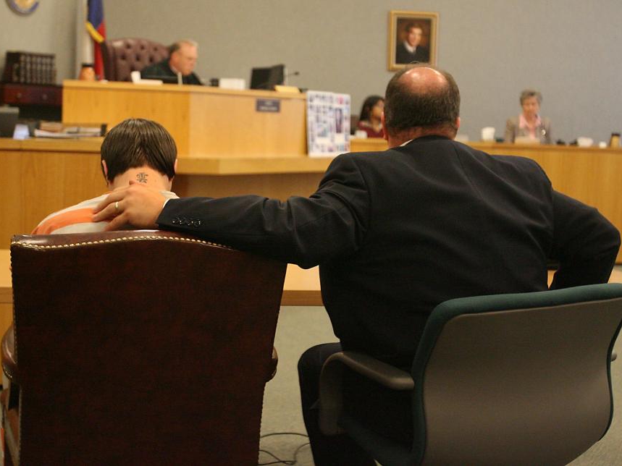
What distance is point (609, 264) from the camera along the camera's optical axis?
6.07 ft

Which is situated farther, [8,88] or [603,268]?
[8,88]

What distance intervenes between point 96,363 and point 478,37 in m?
9.31

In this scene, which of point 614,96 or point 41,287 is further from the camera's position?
point 614,96

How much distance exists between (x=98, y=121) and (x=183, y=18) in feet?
16.6

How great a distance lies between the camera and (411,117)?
1713 millimetres

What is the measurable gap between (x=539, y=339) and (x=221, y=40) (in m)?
8.49

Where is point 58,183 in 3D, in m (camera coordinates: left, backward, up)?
(1.17, -3.75, 0.23)

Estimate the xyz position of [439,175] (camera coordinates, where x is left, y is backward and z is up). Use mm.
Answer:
(-262, -1635, 117)

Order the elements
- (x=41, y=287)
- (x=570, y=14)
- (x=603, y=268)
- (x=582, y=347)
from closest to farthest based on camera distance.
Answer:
1. (x=41, y=287)
2. (x=582, y=347)
3. (x=603, y=268)
4. (x=570, y=14)

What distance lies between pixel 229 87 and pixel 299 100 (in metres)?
0.51

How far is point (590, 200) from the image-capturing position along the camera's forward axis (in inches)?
265

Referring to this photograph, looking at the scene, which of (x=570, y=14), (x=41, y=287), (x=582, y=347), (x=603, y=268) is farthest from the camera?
(x=570, y=14)

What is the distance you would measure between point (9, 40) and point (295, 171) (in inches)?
156

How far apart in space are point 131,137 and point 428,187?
2.21ft

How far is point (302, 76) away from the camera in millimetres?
9674

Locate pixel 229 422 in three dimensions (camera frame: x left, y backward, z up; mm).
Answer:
(155, -1528, -359)

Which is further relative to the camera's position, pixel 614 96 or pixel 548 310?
pixel 614 96

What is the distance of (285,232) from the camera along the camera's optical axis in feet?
4.78

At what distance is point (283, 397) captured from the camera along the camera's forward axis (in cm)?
327

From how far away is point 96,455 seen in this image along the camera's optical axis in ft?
4.76

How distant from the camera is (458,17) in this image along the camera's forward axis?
9.94 metres

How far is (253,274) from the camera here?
56.8 inches
